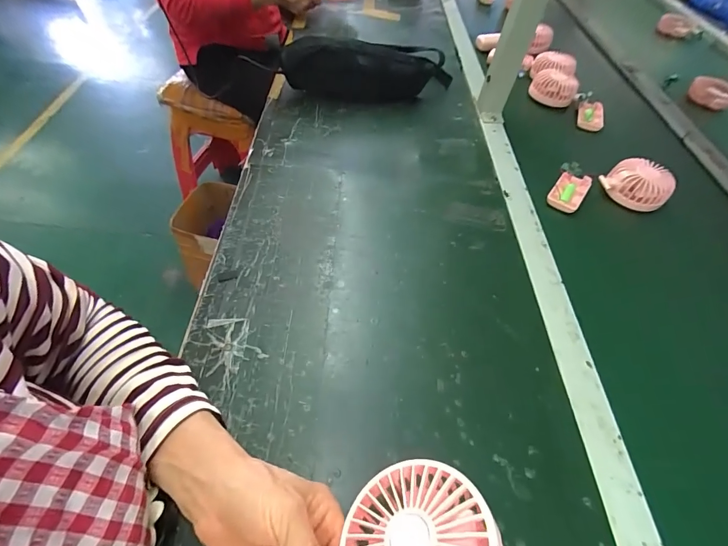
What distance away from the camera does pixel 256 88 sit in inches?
33.92

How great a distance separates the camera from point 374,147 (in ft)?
2.041

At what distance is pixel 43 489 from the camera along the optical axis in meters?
0.188

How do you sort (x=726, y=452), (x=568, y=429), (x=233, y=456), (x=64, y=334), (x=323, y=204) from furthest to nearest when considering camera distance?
(x=726, y=452) → (x=323, y=204) → (x=568, y=429) → (x=64, y=334) → (x=233, y=456)

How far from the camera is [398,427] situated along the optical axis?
0.360 metres

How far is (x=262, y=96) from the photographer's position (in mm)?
880

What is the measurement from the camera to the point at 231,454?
0.253m

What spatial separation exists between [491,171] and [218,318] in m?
0.475

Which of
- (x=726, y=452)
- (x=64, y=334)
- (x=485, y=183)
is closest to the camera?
(x=64, y=334)

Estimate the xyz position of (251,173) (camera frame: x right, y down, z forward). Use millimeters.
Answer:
(-172, -151, 552)

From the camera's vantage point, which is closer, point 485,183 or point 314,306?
point 314,306

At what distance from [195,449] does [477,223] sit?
0.440 m

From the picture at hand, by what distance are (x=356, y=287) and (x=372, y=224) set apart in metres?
0.105

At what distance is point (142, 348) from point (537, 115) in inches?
32.94

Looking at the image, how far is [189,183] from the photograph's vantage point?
1208 millimetres

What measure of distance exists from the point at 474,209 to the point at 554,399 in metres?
0.278

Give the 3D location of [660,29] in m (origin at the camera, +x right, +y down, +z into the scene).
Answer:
(0.895, -0.737, 1.111)

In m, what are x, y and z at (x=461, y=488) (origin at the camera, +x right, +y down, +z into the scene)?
(0.056, 0.123, 0.217)

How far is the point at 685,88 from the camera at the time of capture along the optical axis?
34.88 inches

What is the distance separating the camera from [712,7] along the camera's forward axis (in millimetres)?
1201

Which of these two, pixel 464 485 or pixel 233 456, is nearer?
pixel 464 485

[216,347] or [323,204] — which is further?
[323,204]

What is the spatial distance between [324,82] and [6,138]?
191.8cm
